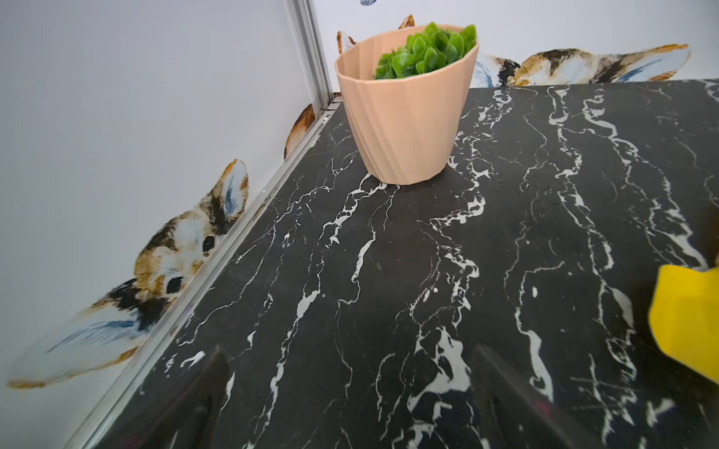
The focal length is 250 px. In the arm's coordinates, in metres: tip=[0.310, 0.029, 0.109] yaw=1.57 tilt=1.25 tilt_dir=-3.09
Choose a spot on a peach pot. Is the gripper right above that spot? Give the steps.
Peach pot: at (403, 114)
Where the gripper would land: (375, 413)
Offset right in the picture ≈ 0.046 m
Offset up in the picture ≈ 0.183 m
Picture right, in the arm's axes = (cos(yaw), sin(yaw)) = (cos(1.57), sin(1.57)) = (0.001, 1.000)
Picture up, in the arm's axes = (-sin(yaw), cos(yaw)) = (-1.000, 0.001)
Move = offset right × picture right + offset up × picture up = 0.046 × (0.001, 1.000) + 0.183 × (-1.000, 0.001) = (-0.183, 0.046) m
Target = tip + move = (0.310, 0.029) + (-0.183, 0.046) = (0.127, 0.075) m
Length of the move = √((-0.183)² + 0.046²) = 0.189 m
Lined up (within 0.02 m)? 0.189 ≥ 0.02, so no
